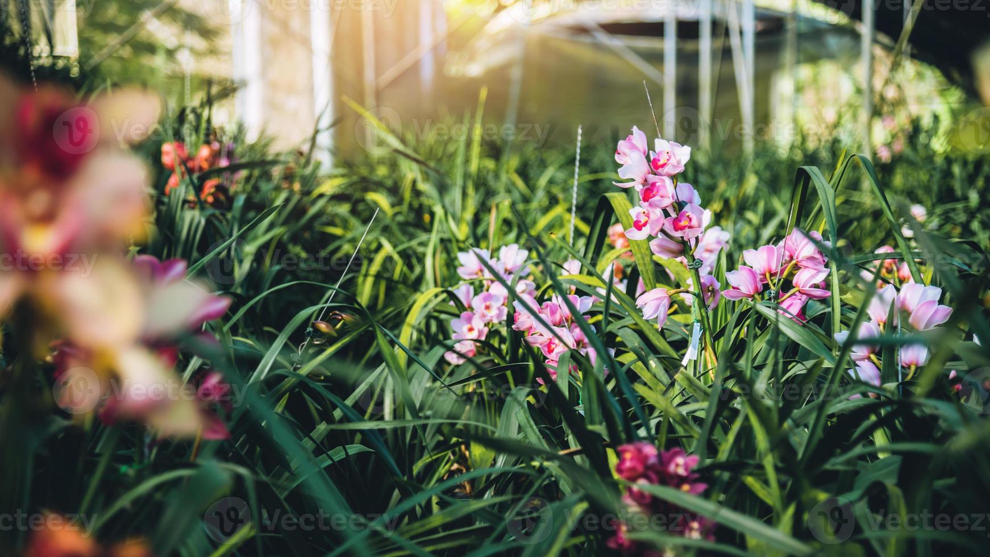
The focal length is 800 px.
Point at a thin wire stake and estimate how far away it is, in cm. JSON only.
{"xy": [337, 283], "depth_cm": 115.9}
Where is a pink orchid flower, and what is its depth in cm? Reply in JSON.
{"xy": [633, 159], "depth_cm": 113.5}
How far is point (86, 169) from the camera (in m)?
0.624
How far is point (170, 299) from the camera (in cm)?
64.9
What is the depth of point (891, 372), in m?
1.035
